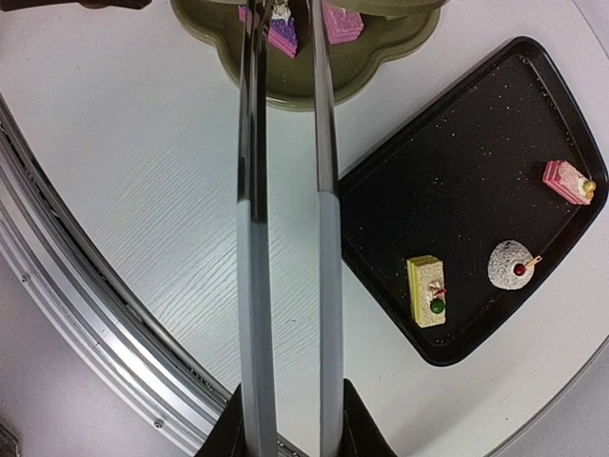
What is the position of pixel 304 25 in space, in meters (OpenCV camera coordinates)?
(0.006, -0.198, 0.277)

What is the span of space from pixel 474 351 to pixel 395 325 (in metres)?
0.119

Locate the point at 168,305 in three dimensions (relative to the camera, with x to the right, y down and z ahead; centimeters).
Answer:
(-13.7, 8.1, 32.4)

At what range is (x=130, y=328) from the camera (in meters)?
0.318

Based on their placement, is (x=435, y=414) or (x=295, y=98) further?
(x=435, y=414)

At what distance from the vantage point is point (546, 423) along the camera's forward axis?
36.5 centimetres

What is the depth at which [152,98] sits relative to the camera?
0.292m

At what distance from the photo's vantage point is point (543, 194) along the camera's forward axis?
31.4 centimetres

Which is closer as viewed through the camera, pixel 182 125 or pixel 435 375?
pixel 182 125

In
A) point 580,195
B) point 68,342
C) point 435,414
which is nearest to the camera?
point 580,195

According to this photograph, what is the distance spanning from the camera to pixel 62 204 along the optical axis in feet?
1.003

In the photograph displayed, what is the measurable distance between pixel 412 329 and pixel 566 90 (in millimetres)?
337

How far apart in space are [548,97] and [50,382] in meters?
0.743

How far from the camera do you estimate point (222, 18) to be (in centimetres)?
27.8

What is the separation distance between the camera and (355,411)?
0.249 ft

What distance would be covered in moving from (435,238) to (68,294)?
41.0cm

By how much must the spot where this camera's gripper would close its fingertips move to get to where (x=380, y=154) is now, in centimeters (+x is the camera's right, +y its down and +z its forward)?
(7.4, -11.9, 18.9)

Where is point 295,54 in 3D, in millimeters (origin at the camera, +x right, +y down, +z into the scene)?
(-2, -166, 283)

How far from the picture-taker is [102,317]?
313 mm

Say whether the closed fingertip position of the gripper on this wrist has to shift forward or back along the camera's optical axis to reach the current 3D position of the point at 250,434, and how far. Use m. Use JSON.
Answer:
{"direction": "back", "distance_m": 0.030}

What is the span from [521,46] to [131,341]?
55.5 cm

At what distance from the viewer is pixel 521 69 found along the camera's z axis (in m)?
0.292

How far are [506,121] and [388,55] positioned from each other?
153 mm

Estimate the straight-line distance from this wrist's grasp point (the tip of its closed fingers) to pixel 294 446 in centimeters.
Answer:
34.3

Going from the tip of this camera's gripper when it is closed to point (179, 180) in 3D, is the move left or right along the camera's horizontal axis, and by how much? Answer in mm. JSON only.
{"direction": "left", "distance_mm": 116}

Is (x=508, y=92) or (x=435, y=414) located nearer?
(x=508, y=92)

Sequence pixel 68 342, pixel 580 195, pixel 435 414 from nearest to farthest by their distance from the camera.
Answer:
pixel 580 195, pixel 68 342, pixel 435 414
